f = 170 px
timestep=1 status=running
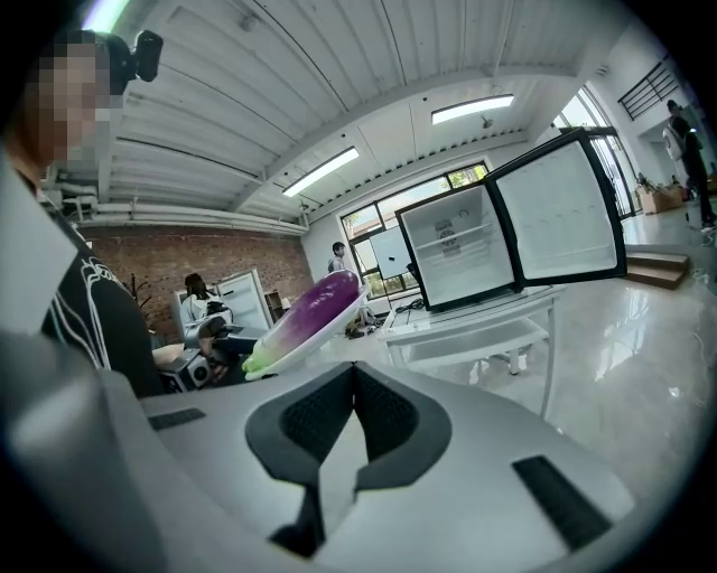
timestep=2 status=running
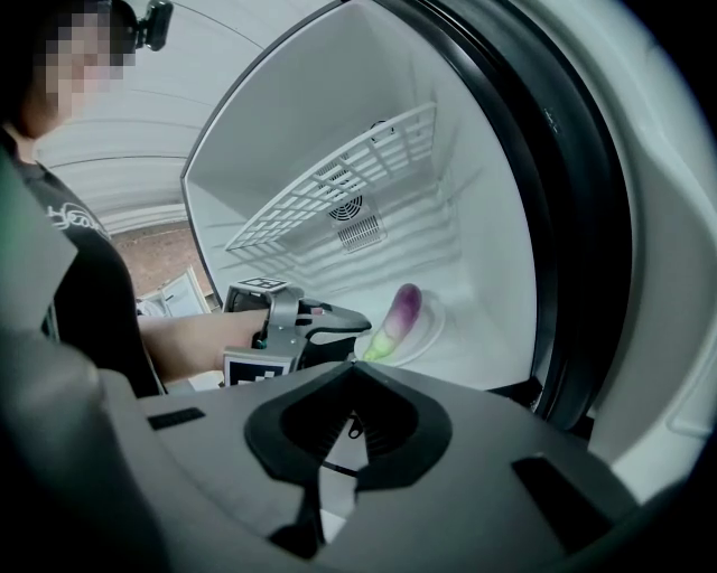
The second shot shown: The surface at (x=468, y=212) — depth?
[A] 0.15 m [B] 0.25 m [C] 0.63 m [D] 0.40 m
[A] 0.15 m
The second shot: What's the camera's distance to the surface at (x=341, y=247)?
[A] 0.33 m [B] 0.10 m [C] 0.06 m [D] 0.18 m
[A] 0.33 m
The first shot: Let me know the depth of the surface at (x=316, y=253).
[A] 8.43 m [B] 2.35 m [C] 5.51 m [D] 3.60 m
[D] 3.60 m
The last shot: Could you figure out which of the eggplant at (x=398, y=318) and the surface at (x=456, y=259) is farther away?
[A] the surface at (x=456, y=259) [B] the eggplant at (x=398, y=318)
[A] the surface at (x=456, y=259)
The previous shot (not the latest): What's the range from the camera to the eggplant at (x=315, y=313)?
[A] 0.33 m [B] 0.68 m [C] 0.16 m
[C] 0.16 m
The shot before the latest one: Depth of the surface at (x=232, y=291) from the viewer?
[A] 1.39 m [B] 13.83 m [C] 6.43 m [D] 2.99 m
[A] 1.39 m
